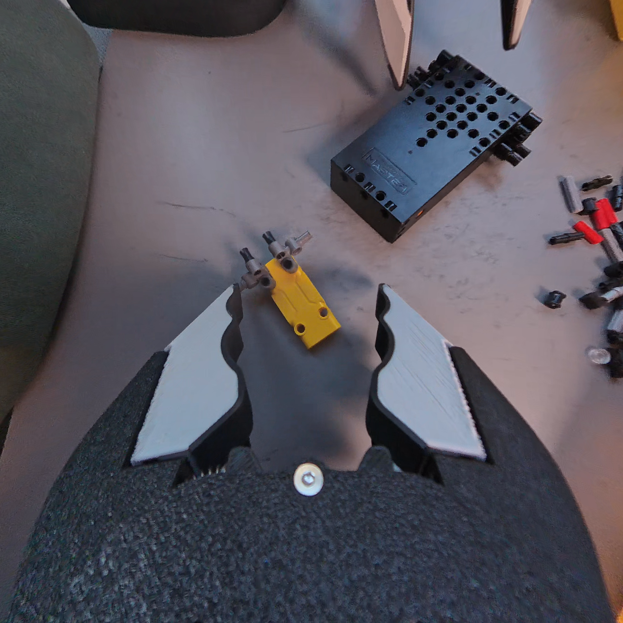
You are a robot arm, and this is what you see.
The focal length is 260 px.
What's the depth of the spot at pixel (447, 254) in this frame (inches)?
roughly 6.3 in
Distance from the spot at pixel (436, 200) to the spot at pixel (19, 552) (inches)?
roughly 12.1 in
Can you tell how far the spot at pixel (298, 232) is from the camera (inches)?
roughly 6.7 in
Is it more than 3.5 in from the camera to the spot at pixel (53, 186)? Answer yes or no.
yes
